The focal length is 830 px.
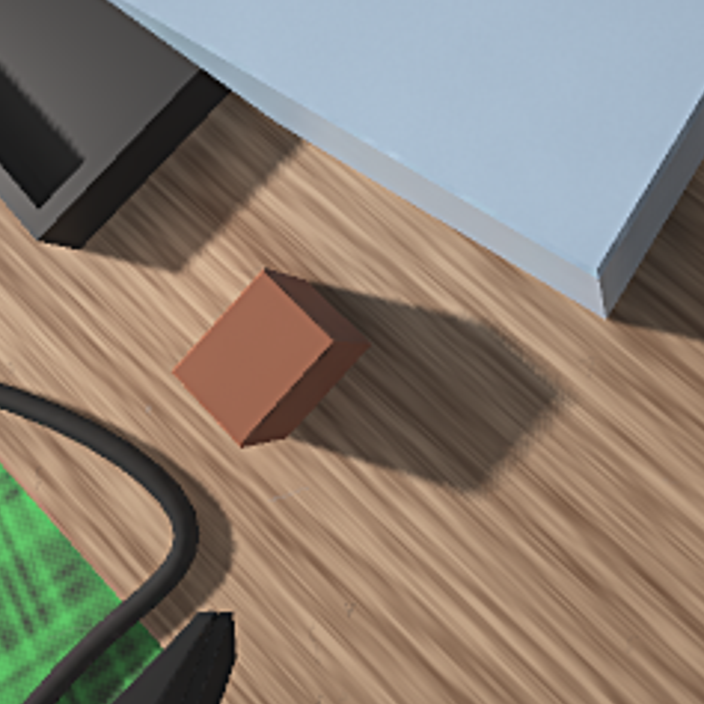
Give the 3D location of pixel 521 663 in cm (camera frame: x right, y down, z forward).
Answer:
(3.7, 6.7, 18.9)

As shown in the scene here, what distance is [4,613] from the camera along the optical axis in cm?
22.8

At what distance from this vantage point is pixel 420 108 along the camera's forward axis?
10.5cm

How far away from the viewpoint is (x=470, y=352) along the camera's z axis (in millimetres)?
193

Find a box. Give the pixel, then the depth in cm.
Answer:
(423, 1), 10.5 cm

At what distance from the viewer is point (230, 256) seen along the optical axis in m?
0.212

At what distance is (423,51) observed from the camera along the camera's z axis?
4.15 inches

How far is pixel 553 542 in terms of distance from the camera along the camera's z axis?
0.187 meters

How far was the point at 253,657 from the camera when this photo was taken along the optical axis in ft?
0.681

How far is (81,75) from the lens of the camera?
223 mm

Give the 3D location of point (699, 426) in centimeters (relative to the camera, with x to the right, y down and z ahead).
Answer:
(7.6, 1.6, 17.8)
